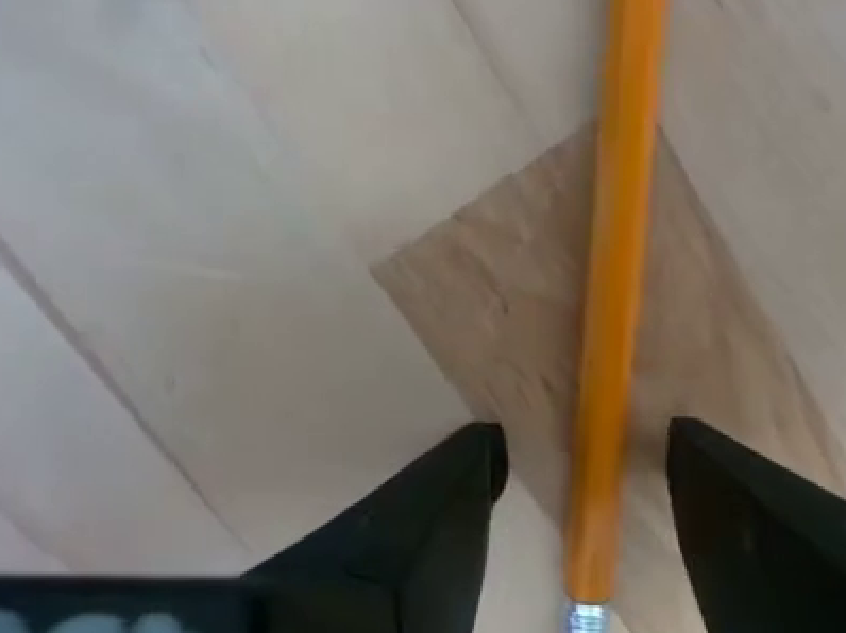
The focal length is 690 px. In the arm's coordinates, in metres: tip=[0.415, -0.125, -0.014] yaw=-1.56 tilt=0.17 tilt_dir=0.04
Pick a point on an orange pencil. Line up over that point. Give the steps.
Orange pencil: pixel (608, 306)
Spot straight below the gripper: (580, 451)
Gap right in the image ≈ 0.002 m
Gap up in the image ≈ 0.025 m
Image right, in the arm's axes = (cos(yaw), sin(yaw)) = (cos(-1.56), sin(-1.56)) = (0.011, -1.000)
Image up, in the arm's axes = (-sin(yaw), cos(yaw)) = (1.000, 0.011)
Move = gap right × image right + gap up × image up = 0.002 × (0.011, -1.000) + 0.025 × (1.000, 0.011) = (0.025, -0.002) m
Goal = tip + move = (0.415, -0.125) + (0.025, -0.002) = (0.440, -0.127) m
Distance to move = √(0.025² + (-0.002)²) = 0.025 m
Already lined up (within 0.02 m)? 0.025 ≥ 0.02, so no
